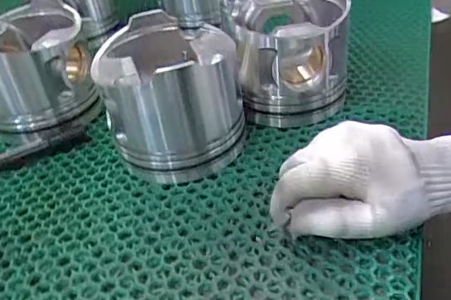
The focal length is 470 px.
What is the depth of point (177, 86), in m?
0.340
